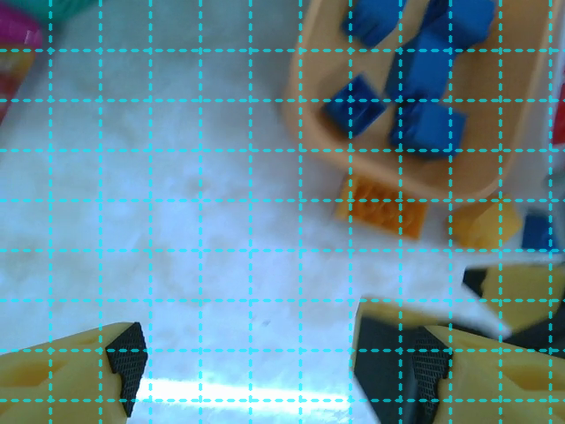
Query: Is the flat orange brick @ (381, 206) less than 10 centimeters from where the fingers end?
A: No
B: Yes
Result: A
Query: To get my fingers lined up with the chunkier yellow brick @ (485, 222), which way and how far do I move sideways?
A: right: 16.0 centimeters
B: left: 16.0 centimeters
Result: A
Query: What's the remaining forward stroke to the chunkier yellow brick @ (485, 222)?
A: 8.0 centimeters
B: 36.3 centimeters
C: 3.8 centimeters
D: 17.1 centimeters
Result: D
